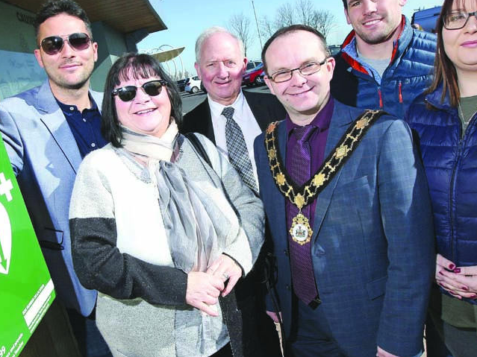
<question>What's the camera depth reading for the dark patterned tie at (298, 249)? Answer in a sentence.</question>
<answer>That's 1.30 meters.</answer>
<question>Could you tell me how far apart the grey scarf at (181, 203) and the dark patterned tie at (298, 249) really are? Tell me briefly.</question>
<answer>About 0.34 meters.</answer>
